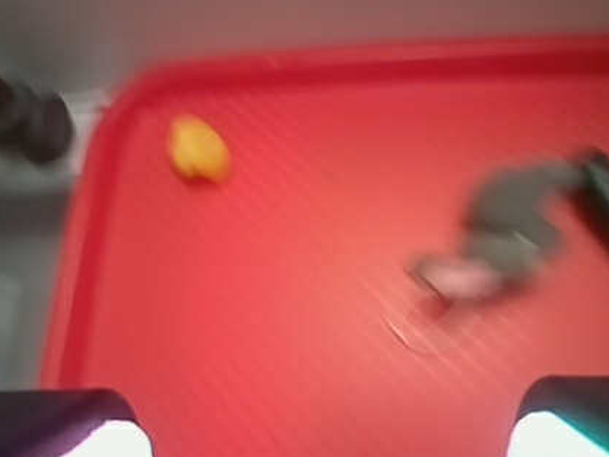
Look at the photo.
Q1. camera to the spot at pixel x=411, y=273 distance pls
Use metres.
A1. 0.244 metres

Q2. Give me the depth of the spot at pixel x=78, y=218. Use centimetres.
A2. 27.3 centimetres

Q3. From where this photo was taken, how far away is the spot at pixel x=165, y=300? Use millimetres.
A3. 261 millimetres

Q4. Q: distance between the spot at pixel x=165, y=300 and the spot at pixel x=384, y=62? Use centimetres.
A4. 18.4 centimetres

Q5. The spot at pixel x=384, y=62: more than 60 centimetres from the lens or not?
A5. no

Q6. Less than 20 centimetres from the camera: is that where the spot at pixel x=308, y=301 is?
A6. no

